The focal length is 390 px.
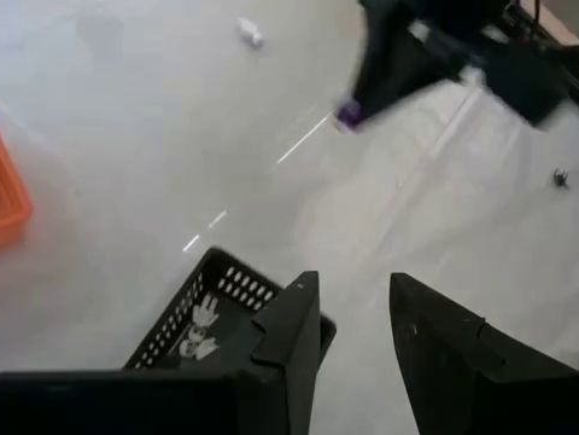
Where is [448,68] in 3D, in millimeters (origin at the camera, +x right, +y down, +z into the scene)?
(95, -90, 228)

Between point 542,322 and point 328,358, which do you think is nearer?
point 328,358

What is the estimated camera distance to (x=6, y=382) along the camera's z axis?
0.037 metres

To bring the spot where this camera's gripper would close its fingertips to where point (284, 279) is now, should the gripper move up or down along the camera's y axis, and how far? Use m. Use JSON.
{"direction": "down", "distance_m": 0.035}

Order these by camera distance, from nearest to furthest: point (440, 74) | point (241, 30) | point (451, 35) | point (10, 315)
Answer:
point (451, 35)
point (440, 74)
point (10, 315)
point (241, 30)

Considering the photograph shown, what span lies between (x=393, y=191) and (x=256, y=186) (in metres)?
0.155

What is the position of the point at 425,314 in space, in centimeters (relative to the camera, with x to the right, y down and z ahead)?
(2.7, 2.0, 7.7)

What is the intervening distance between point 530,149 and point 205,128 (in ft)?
1.475

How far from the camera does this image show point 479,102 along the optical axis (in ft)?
1.745

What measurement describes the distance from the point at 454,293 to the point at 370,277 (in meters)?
0.100

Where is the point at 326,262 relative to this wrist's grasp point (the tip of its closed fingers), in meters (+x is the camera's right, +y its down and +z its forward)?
(0.017, 0.023, 0.262)

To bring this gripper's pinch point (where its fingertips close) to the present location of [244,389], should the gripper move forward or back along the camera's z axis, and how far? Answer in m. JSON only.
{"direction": "back", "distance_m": 0.071}

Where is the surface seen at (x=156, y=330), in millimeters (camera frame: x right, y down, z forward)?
(-84, 72, 253)

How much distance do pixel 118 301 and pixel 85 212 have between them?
7.7 centimetres

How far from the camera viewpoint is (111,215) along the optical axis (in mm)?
328

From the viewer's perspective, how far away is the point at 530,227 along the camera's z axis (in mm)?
475

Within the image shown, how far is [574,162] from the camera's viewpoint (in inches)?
21.86

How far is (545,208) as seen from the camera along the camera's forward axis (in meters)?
0.497

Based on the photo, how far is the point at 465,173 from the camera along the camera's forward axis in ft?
1.550

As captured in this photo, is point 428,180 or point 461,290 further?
point 428,180

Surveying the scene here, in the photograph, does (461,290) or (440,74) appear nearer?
(440,74)

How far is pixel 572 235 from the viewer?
0.496 meters

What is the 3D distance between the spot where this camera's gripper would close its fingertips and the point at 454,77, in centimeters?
18.5

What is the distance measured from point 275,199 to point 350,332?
142mm

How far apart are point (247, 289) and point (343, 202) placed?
0.148m

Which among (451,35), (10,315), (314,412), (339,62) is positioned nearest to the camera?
(451,35)

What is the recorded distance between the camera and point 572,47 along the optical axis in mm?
616
